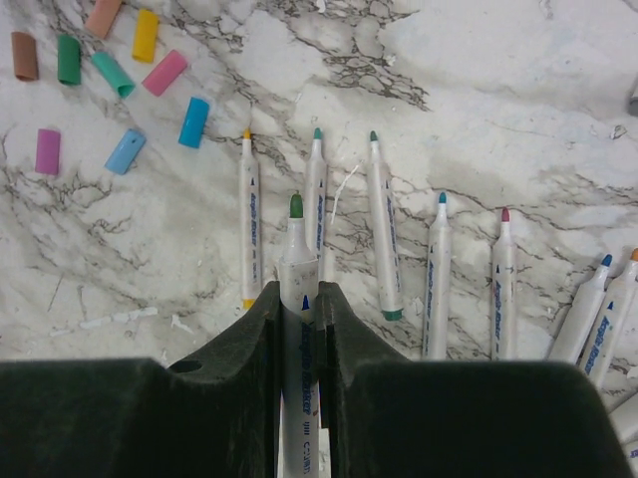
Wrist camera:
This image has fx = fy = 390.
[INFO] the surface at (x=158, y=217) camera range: 10.4 in
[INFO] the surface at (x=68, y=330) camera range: 11.0 in
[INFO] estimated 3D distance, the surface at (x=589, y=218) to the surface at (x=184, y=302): 9.9 in
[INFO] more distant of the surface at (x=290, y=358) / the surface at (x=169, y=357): the surface at (x=169, y=357)
